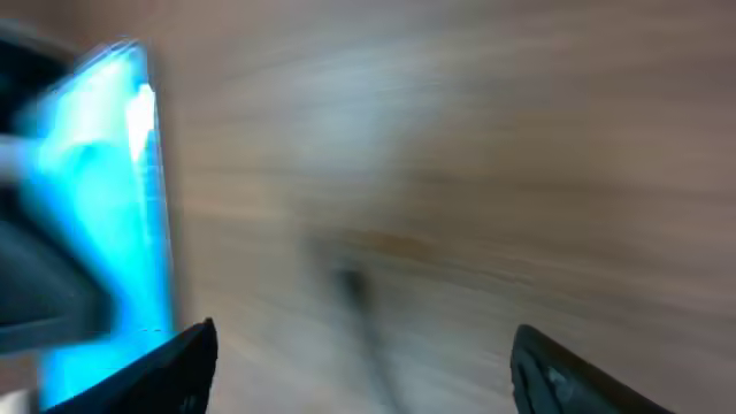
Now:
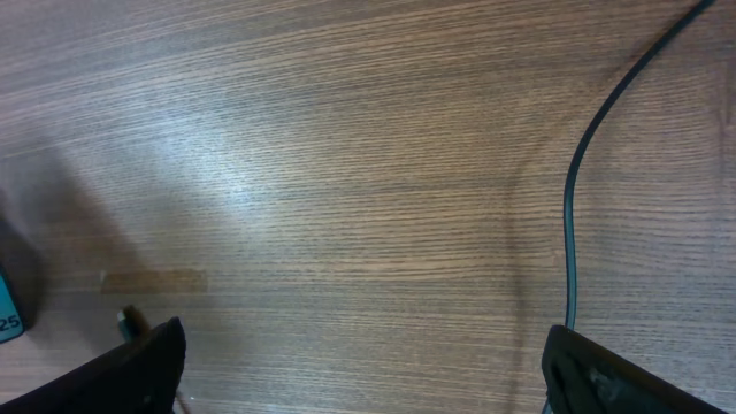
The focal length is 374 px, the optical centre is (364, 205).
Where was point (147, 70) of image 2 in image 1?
[404, 52]
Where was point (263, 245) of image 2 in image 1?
[493, 232]
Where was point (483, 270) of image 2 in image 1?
out of view
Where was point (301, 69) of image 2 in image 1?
[572, 55]
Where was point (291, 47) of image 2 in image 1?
[564, 31]
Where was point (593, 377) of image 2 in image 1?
on the gripper
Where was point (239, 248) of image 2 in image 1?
[467, 231]
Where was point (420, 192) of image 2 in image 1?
[709, 208]
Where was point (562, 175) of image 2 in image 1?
out of view
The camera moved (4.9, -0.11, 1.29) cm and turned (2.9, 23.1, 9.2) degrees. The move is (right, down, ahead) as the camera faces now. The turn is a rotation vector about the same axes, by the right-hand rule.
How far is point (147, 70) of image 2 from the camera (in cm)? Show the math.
Match in image 1: (404, 52)
Lens distortion: small
Corrected for the turn = (404, 52) rotated by (-2.9, -23.1, -9.2) degrees = (226, 74)
Disparity in x = 226 - 147 = 79 px
Pixels from centre = 226 - 364 = -138 px
Depth = (focal length · move right - pixels from centre · move ahead) / disparity = (374 · 4.9 - (-138) · 1.29) / 79 = (1832.6 - (-178.02)) / 79 = 2010.62 / 79 = 25.5 cm
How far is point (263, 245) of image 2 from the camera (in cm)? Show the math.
Match in image 1: (493, 232)
Lens distortion: small
Corrected for the turn = (493, 232) rotated by (-2.9, -23.1, -9.2) degrees = (342, 241)
Disparity in x = 342 - 263 = 79 px
Pixels from centre = 342 - 364 = -22 px
Depth = (focal length · move right - pixels from centre · move ahead) / disparity = (374 · 4.9 - (-22) · 1.29) / 79 = (1832.6 - (-28.38)) / 79 = 1860.98 / 79 = 23.6 cm
